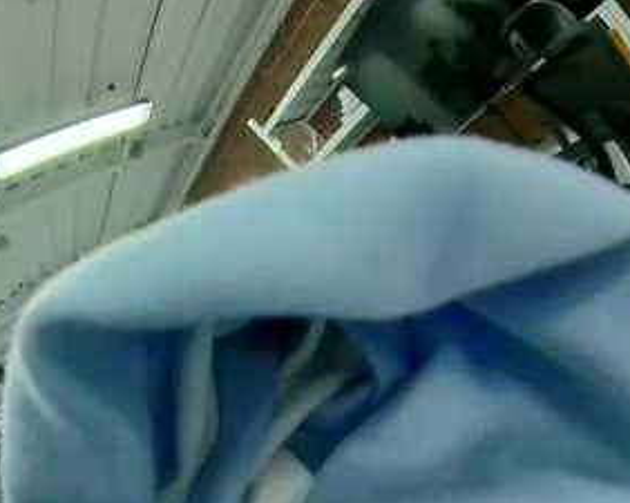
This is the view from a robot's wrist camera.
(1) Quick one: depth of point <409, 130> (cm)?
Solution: 202.9 centimeters
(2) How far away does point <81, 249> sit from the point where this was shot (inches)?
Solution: 146.0 inches
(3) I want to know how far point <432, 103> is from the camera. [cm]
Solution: 187.9 centimeters
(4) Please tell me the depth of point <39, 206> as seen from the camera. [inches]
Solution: 96.1 inches
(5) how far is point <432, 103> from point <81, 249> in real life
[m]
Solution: 4.078 meters
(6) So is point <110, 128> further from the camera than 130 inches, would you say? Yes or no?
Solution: No
